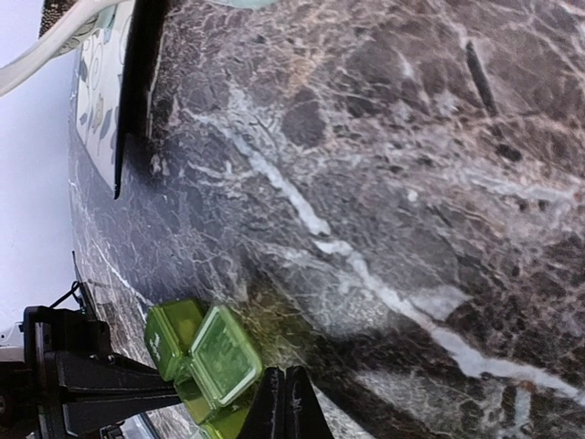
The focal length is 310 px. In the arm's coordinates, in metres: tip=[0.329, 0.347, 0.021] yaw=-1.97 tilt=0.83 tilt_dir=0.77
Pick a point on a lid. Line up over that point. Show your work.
Lid: pixel (226, 365)
Spot straight below the gripper: (302, 368)
Gap right in the image ~ -0.019 m
Gap up in the image ~ 0.001 m
Image right, in the arm's axes = (cos(yaw), sin(yaw)) = (cos(-1.97), sin(-1.97)) = (-0.389, -0.921)
Image up, in the arm's axes = (-sin(yaw), cos(yaw)) = (0.921, -0.389)
Move = gap right * image right + gap up * image up = -0.019 * (-0.389, -0.921) + 0.001 * (0.921, -0.389) = (0.008, 0.017) m
Goal = tip + move = (0.329, 0.347) + (0.008, 0.017) = (0.337, 0.364) m
Distance to move = sqrt(0.008**2 + 0.017**2) = 0.019 m
Lined up before moving (within 0.02 m)? 0.019 < 0.02, so yes
